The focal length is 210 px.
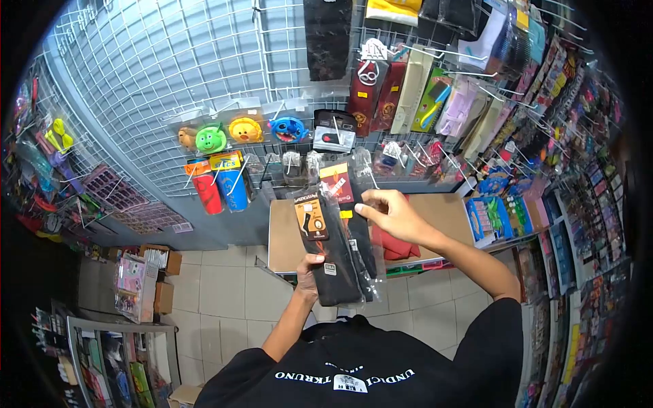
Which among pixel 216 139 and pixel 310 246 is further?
pixel 216 139

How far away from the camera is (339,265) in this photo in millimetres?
342

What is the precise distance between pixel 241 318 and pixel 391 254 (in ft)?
3.80

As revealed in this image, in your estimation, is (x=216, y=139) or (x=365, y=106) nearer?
(x=365, y=106)

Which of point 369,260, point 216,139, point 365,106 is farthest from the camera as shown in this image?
point 216,139

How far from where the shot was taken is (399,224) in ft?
0.94

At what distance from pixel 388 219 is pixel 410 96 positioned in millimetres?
325

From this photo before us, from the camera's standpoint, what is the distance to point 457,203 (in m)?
0.87

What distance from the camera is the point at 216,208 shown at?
66.9cm

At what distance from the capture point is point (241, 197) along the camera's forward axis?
680 mm

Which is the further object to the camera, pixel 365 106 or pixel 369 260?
pixel 365 106

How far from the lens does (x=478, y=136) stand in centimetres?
48.4

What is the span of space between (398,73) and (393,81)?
22mm

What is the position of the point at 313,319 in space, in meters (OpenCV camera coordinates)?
(-0.040, 0.744, 1.258)

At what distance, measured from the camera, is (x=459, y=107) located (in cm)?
40.7

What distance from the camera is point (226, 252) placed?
58.05 inches

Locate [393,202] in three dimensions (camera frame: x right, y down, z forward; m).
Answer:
(0.111, -0.007, 0.303)

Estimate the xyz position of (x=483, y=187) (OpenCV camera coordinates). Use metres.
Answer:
(0.748, -0.094, 0.737)

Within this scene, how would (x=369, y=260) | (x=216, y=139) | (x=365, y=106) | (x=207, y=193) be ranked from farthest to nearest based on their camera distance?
(x=207, y=193), (x=216, y=139), (x=365, y=106), (x=369, y=260)

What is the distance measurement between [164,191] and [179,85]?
58.2 centimetres

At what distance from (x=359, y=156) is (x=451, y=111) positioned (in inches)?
11.97

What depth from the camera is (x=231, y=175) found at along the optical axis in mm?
621

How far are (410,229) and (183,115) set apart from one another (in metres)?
0.58
